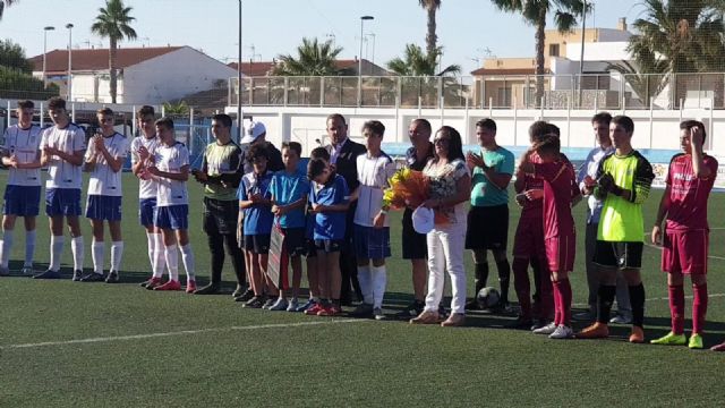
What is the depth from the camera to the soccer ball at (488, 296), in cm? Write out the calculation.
Opposite edges: (476, 298), (500, 298)
Actual size parallel to the image plane ≈ 24.6 cm
Size in pixels = 500 − 476 = 24 px
Focal length ≈ 1090 px
Depth = focal length × actual size / size in pixels = 1090 × 24.6 / 24 = 1117.2 cm
